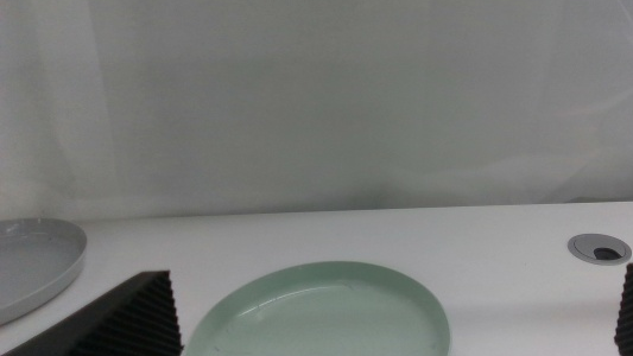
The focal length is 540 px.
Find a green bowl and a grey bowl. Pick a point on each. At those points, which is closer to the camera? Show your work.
Green bowl: at (321, 323), depth ≈ 42.2 cm
Grey bowl: at (33, 264), depth ≈ 52.7 cm
Depths: 42.2 < 52.7
Closer to the camera: green bowl
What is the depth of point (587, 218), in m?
0.576
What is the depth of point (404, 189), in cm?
62.4
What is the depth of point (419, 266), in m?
0.498
